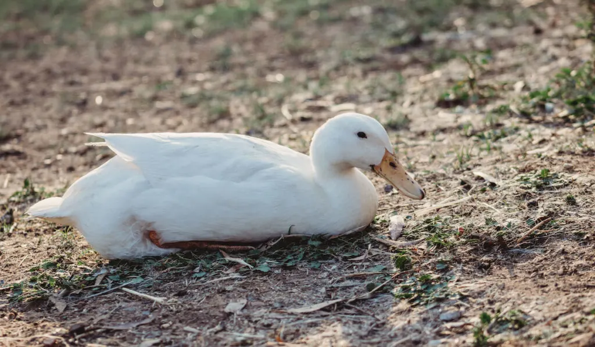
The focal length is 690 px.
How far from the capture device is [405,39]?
8.59 meters

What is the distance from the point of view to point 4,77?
9.14 meters

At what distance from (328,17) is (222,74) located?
238 centimetres

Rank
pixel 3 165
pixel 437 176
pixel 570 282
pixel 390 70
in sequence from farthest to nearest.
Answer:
pixel 390 70
pixel 3 165
pixel 437 176
pixel 570 282

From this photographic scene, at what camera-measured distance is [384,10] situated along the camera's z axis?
10.1 m

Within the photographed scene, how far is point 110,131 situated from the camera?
277 inches

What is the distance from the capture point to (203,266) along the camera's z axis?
4.09m

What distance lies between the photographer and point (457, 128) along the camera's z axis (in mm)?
5938

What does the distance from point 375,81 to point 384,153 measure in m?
3.39

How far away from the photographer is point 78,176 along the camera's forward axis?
19.6 feet

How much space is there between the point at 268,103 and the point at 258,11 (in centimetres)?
420

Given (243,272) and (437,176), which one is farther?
(437,176)

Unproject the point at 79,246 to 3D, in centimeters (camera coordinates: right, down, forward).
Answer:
(-147, 49, 462)

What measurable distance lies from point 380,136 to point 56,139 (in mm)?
4108

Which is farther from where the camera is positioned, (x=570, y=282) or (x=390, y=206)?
(x=390, y=206)

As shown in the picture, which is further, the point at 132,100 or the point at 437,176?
the point at 132,100

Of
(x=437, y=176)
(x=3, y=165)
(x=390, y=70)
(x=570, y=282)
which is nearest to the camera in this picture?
(x=570, y=282)

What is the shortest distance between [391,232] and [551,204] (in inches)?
38.8

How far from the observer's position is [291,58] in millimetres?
8852

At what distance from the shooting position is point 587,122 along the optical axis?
5402 millimetres

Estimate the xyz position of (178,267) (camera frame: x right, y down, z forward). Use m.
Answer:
(-0.72, 0.56, 4.12)

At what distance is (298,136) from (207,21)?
5410 millimetres

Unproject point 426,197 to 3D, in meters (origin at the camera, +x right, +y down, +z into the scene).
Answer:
(0.89, 0.17, 4.75)
